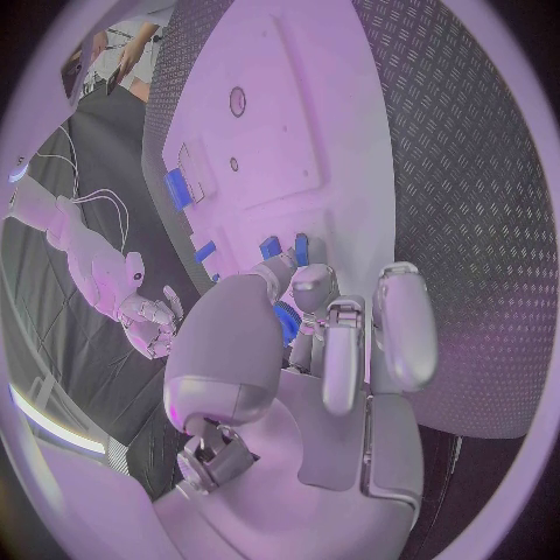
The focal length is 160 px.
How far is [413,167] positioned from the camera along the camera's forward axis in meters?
0.07

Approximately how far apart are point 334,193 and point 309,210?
2.5cm

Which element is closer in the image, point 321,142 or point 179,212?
point 321,142

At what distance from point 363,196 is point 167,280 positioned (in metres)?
1.19

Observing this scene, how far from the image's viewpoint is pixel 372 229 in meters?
0.10

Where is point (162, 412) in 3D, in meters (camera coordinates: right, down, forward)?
(-0.897, 0.783, 0.825)

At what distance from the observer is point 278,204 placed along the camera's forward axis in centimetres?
14.1

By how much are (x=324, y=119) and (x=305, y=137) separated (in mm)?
17

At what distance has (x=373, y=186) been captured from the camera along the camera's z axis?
8.8 cm

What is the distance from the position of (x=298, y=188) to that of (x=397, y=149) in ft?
0.25

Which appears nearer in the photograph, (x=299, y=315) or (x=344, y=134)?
(x=344, y=134)

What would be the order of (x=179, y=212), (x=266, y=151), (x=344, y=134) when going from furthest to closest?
(x=179, y=212), (x=266, y=151), (x=344, y=134)

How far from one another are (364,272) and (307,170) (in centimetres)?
8.0

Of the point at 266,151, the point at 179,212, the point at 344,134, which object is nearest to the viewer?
the point at 344,134

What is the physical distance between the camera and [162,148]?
0.24 m

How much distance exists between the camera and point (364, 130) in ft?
0.24

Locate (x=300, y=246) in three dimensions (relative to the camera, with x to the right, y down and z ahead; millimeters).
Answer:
(14, -23, 130)

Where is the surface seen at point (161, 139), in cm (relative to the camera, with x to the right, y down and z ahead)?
(-26.1, -24.3, 22.9)

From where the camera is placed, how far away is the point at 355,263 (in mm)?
125

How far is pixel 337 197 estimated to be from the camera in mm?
106

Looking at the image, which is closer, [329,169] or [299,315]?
[329,169]

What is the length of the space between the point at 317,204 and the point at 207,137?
0.15 m

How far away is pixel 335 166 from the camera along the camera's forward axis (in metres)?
0.10
